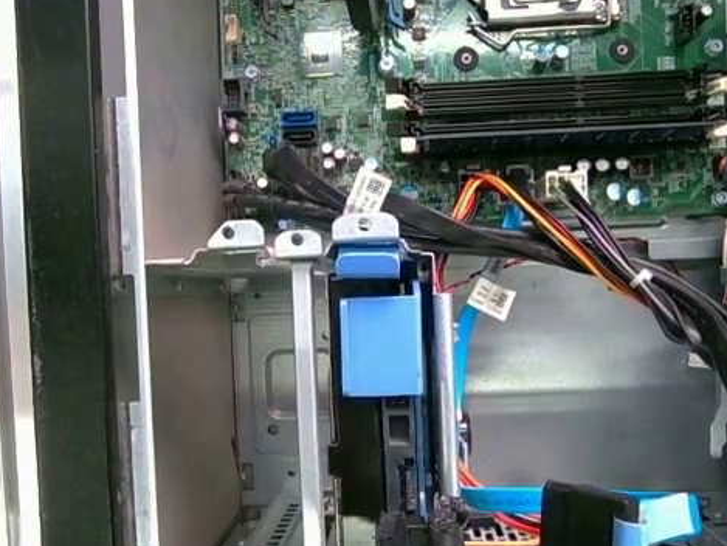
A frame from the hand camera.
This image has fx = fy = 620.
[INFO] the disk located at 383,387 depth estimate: 6.3 in
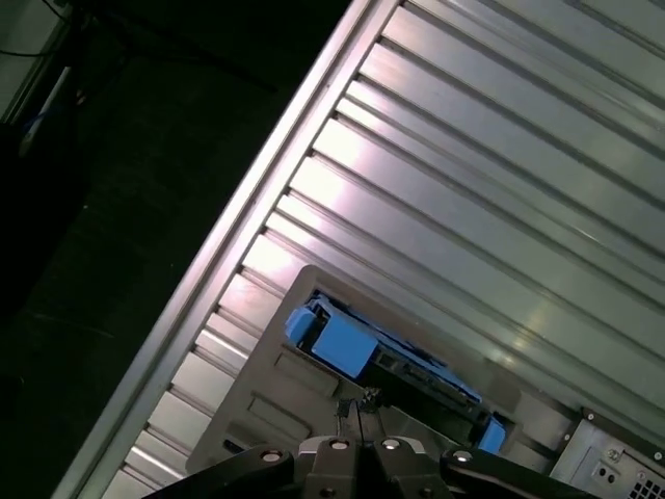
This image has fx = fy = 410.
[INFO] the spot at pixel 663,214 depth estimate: 14.0 in
